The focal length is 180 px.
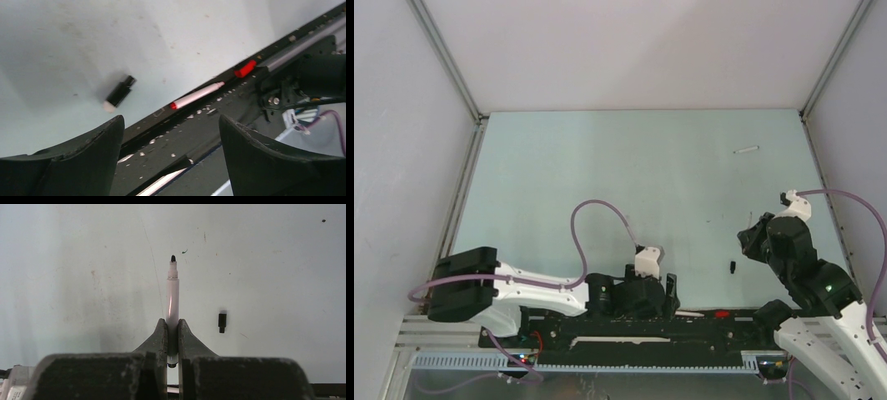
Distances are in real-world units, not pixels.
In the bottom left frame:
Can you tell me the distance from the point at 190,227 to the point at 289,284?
0.202 metres

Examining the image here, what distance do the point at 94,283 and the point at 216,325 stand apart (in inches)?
12.05

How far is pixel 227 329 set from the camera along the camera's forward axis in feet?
0.998

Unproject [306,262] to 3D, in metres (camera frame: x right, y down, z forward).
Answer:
(0.203, -0.061, 0.266)

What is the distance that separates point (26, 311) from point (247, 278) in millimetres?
615

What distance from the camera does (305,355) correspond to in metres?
0.261

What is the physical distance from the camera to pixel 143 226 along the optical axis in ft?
1.253

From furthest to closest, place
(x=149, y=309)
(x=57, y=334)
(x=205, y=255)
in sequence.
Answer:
(x=57, y=334), (x=149, y=309), (x=205, y=255)

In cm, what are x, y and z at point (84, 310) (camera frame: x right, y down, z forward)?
(-22.3, 2.1, 43.3)

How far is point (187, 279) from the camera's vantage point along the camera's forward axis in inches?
13.28

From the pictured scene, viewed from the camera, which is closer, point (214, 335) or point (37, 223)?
point (214, 335)

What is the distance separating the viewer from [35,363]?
49.5 centimetres

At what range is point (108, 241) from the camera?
16.36 inches

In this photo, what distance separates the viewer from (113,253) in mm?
408

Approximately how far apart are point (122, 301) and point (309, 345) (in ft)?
1.149

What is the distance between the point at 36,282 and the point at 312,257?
0.662 metres

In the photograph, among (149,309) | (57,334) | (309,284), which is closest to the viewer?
(309,284)

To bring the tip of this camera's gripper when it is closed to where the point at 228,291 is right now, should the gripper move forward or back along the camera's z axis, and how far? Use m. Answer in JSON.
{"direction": "forward", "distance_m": 0.158}

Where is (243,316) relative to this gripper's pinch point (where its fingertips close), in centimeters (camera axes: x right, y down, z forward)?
(11.7, 0.6, 14.7)

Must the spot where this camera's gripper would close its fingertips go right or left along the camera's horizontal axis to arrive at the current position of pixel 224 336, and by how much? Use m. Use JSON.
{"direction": "right", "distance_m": 0.088}

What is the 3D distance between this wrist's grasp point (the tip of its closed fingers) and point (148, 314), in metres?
0.221

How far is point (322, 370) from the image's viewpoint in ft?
0.828

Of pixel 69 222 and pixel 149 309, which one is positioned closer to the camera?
pixel 149 309

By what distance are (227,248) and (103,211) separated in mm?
319

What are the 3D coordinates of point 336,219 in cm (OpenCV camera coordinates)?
(23.7, -12.1, 25.6)

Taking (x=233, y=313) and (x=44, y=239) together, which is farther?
(x=44, y=239)

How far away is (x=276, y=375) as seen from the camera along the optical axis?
0.106 feet
